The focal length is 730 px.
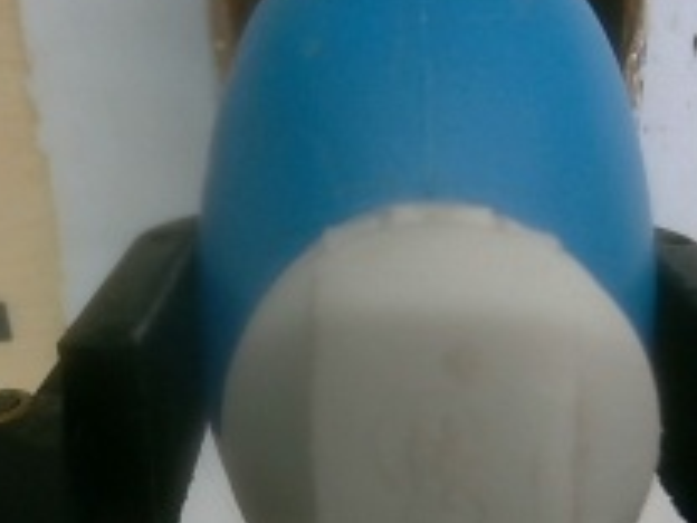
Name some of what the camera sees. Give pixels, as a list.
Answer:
- bottle (423, 95)

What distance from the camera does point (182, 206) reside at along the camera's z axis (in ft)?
1.142

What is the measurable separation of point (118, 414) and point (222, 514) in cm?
33.5

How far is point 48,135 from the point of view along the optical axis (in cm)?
34.4

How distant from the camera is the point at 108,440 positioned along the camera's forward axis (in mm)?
73

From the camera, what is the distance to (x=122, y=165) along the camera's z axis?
34.5 centimetres

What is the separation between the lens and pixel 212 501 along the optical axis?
380mm

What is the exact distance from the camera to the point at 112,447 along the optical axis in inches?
2.87

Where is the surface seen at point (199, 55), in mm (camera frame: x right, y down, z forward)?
(-69, -95, 331)

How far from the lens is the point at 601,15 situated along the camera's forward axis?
7.02 inches

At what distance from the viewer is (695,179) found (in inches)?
13.23

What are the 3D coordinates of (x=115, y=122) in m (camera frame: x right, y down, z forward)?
(-0.110, -0.066, 0.341)
